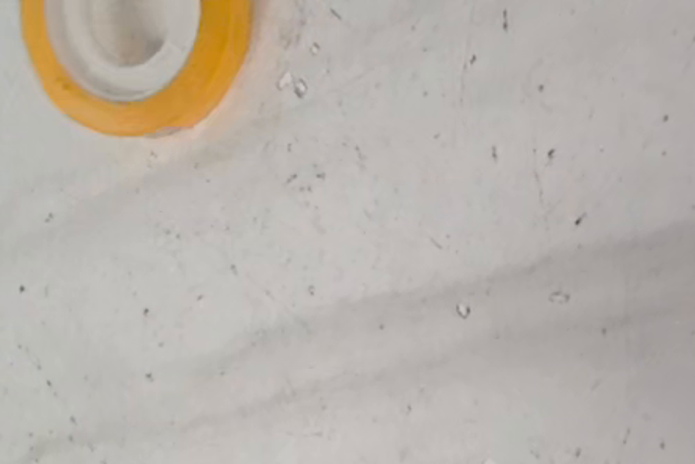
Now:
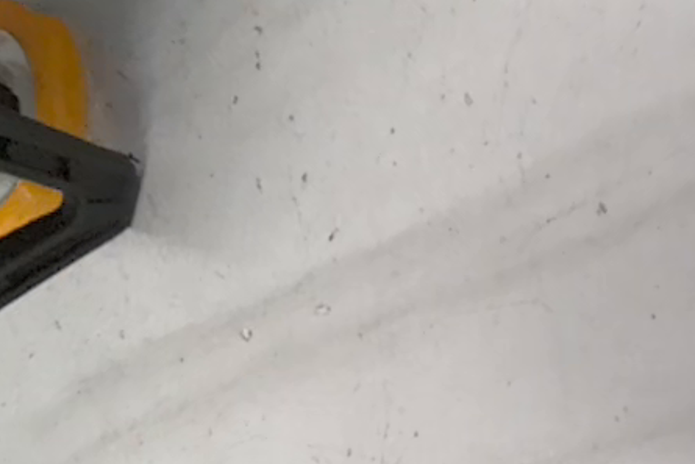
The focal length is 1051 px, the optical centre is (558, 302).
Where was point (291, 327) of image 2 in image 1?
[520, 309]
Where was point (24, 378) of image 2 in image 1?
[189, 318]
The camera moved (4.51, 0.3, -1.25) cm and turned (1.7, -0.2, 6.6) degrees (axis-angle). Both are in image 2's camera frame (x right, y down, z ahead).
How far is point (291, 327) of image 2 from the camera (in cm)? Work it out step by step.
Match in image 1: (520, 309)
Lens distortion: small
Without the rotation = (520, 309) rotated by (-1.7, 0.2, -6.6) degrees = (526, 344)
Disparity in x = 526 - 291 = 235 px
Pixels from centre = 526 - 558 = -32 px
Depth = (focal length * move right - pixels from centre * move ahead) / disparity = (1051 * 4.51 - (-32) * (-1.25)) / 235 = (4740.01 - 40) / 235 = 4700.01 / 235 = 20.0 cm
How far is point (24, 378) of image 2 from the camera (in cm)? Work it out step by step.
Match in image 1: (189, 318)
Lens distortion: small
Without the rotation = (189, 318) rotated by (-1.7, 0.2, -6.6) degrees = (199, 391)
Disparity in x = 199 - 24 = 175 px
Pixels from centre = 199 - 558 = -359 px
Depth = (focal length * move right - pixels from centre * move ahead) / disparity = (1051 * 4.51 - (-359) * (-1.25)) / 175 = (4740.01 - 448.75) / 175 = 4291.26 / 175 = 24.5 cm
